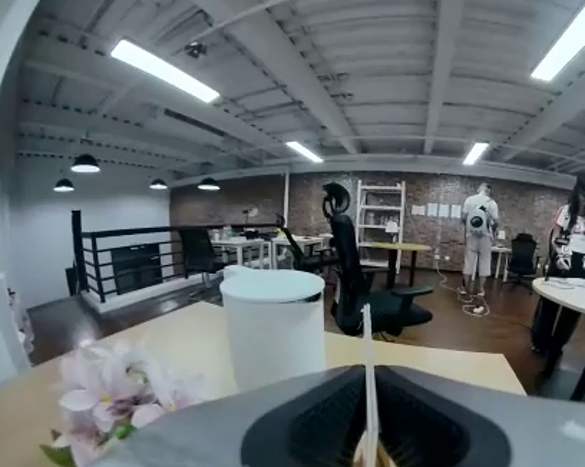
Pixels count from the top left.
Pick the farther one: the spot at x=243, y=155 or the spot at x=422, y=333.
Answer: Between the spot at x=243, y=155 and the spot at x=422, y=333, the greater distance from the camera belongs to the spot at x=243, y=155.
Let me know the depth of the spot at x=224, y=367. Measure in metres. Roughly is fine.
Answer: The distance between the lens and the spot at x=224, y=367 is 0.4 m.
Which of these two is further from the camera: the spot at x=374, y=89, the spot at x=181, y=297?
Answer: Ranking the spot at x=374, y=89 and the spot at x=181, y=297 by depth, the farther comes out as the spot at x=181, y=297.
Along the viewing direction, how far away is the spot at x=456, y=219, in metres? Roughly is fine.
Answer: From the lens, the spot at x=456, y=219 is about 3.7 m away.
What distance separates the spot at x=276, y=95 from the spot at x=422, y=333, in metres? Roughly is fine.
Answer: The spot at x=276, y=95 and the spot at x=422, y=333 are 3.6 m apart.
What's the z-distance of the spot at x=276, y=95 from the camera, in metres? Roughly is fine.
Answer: Looking through the camera, the spot at x=276, y=95 is about 3.0 m away.
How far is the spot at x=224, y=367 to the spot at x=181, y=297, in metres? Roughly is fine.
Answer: The distance separating the spot at x=224, y=367 and the spot at x=181, y=297 is roughly 3.1 m.
